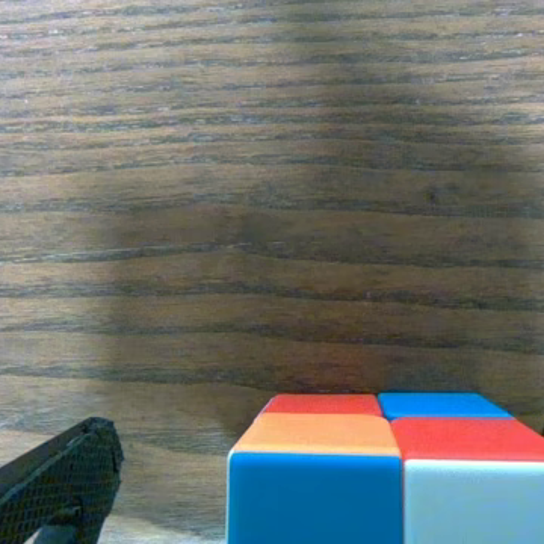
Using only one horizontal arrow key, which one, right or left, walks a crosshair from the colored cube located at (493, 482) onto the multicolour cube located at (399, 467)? Left.
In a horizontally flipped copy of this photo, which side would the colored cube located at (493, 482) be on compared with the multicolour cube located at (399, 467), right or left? Left.
